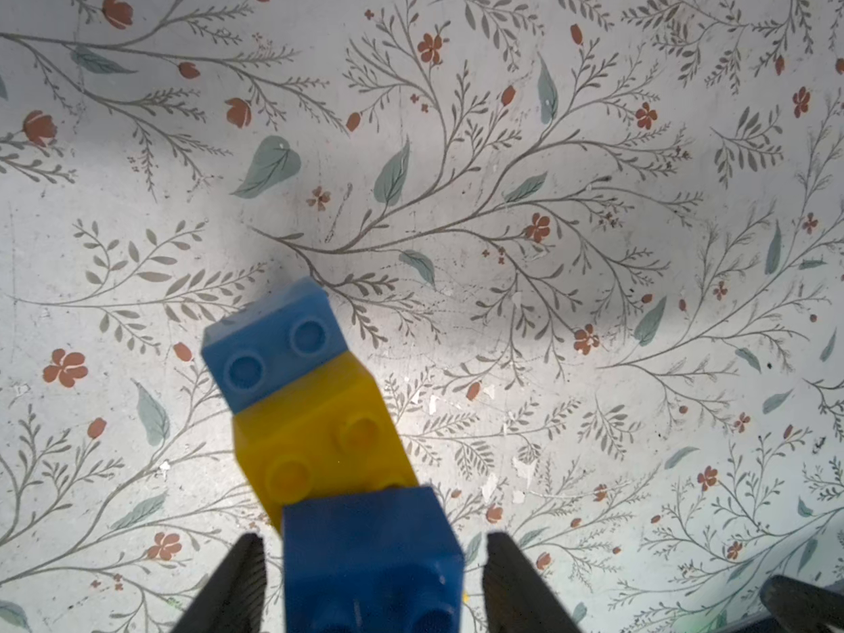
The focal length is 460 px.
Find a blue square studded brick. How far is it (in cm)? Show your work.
Location: (273, 341)
Endpoints: (213, 375), (332, 312)
Size in the image = √((332 − 213)² + (375 − 312)²) = 135 px
Actual size ≈ 3.0 cm
Depth = focal length × actual size / size in the image = 460 × 3.0 / 135 = 10.2 cm
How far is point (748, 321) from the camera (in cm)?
31.8
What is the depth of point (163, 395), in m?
0.21
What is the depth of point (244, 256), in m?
0.21
